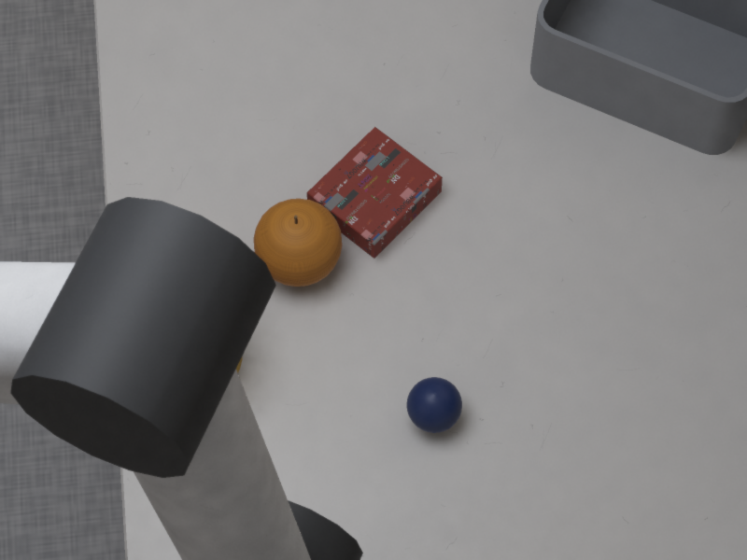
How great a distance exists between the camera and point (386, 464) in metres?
1.450

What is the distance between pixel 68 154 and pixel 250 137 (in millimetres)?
921

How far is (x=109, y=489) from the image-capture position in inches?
88.39

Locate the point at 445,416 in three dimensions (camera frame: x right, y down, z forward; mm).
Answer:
(55, 104, 1431)

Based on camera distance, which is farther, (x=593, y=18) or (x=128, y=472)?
(x=593, y=18)

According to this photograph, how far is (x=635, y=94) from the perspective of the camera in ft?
5.082

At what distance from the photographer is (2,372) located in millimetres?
912

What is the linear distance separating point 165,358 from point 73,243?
1568 millimetres

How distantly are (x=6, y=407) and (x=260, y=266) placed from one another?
1.460m

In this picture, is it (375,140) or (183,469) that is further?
(375,140)

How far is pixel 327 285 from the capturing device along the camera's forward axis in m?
1.520

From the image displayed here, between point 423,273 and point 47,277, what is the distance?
25.43 inches

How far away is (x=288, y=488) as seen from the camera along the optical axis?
144.1cm

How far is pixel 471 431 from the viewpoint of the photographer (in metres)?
1.462

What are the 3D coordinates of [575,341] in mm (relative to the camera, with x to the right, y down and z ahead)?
(160, 49, 1497)

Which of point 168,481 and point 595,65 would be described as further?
point 595,65

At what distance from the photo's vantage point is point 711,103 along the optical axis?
4.953 ft
